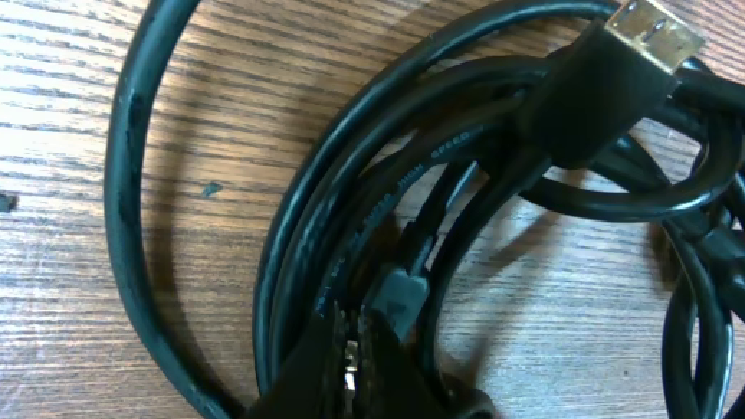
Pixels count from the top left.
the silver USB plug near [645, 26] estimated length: 1.2 cm
